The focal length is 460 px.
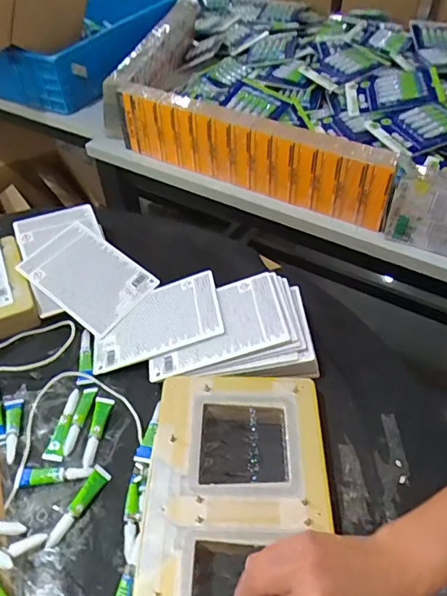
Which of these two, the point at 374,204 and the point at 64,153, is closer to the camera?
the point at 374,204

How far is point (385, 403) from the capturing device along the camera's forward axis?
540mm

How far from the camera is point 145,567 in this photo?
15.24 inches

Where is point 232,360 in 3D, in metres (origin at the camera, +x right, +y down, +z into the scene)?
(0.010, 0.071, 0.523)

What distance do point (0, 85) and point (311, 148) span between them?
77.3 centimetres

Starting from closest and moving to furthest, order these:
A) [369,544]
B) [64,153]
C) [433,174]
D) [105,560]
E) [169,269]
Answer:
1. [369,544]
2. [105,560]
3. [433,174]
4. [169,269]
5. [64,153]

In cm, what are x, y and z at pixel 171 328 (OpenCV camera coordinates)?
(-6.4, 3.8, 56.7)

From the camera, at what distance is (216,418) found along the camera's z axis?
0.49m

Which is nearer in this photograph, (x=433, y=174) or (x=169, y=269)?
(x=433, y=174)

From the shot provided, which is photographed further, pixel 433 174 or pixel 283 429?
pixel 433 174

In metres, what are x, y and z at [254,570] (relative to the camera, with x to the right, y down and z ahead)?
(0.023, 0.201, 0.338)

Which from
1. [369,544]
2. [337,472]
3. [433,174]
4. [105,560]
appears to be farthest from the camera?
[433,174]

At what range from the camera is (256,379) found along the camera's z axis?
0.51 metres

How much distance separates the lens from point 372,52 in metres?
1.05

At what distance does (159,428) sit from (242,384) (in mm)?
101

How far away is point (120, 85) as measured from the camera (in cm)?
83.7

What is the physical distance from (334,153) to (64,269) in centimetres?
41.7

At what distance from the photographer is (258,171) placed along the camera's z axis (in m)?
0.76

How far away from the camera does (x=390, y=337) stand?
1452 millimetres

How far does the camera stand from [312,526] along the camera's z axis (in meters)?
0.41

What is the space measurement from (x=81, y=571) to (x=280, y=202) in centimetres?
58.5

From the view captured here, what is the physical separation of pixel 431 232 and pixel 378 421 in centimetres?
30.2

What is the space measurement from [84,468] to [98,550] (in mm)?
80
